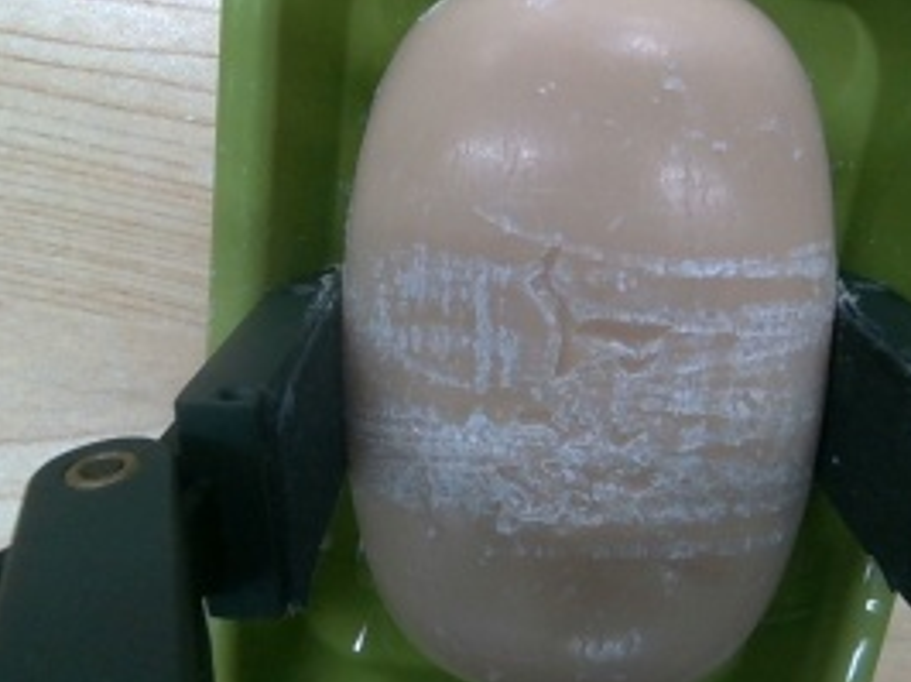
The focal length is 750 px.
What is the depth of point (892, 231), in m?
0.091
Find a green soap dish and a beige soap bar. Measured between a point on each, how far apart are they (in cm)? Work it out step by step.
Green soap dish: pixel (275, 94), depth ≈ 8.8 cm
Beige soap bar: pixel (594, 313), depth ≈ 7.4 cm
Offset across the image ≈ 4.5 cm
Depth offset = 8.8 - 7.4 = 1.4 cm
Straight-line distance = sqrt(offset across the image^2 + depth offset^2) = sqrt(4.5^2 + 1.4^2) = 4.7 cm
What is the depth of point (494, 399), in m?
0.077
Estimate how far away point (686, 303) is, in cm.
7.5
